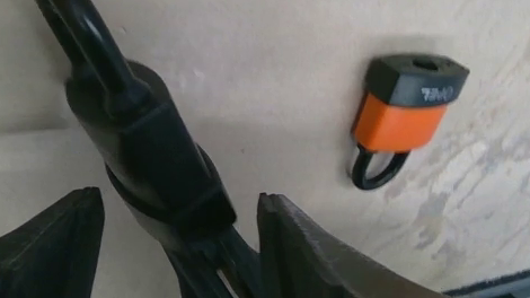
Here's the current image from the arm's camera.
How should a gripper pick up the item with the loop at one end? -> Close the fingers gently on opposite sides of its solid body rather than on the loop.
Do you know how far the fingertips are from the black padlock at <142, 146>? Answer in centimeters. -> 3.1 cm from the fingertips.
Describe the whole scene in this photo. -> A long, dark object with a thick blocky section extends across the left side of a pale, marked surface, near the dark fingers of a gripper. To the right lies a small orange and black item with a black loop, resembling a padlock.
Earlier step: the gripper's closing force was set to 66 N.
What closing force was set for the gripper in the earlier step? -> 66 N
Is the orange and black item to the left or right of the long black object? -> To the right
